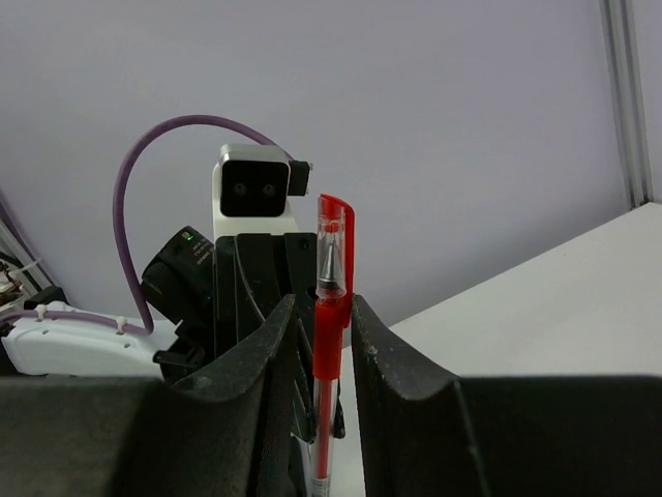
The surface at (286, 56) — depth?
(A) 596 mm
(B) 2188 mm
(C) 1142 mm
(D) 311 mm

A

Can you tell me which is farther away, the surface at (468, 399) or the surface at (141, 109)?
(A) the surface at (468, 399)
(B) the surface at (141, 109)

B

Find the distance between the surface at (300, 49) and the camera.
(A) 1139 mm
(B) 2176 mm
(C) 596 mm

C

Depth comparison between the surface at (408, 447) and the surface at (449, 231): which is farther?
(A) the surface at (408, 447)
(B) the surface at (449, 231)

B

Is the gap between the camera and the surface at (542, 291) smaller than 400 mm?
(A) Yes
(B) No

B

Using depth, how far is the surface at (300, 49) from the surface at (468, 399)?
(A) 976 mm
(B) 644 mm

B

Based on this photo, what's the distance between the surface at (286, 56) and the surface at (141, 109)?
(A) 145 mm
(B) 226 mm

B

